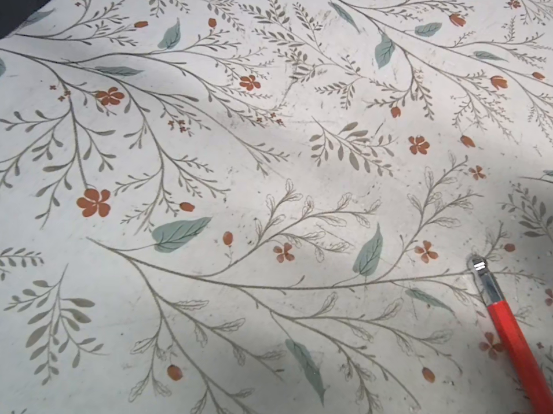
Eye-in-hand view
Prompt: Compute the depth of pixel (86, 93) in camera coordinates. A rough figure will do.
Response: About 28 cm from the camera.

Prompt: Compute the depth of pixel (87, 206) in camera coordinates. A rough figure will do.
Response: About 24 cm from the camera.

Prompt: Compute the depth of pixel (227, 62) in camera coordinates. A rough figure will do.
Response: About 30 cm from the camera.

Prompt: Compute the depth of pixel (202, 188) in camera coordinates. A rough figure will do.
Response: About 25 cm from the camera.

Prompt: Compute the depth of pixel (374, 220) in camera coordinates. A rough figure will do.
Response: About 24 cm from the camera.

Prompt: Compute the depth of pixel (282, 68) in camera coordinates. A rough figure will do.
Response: About 30 cm from the camera.

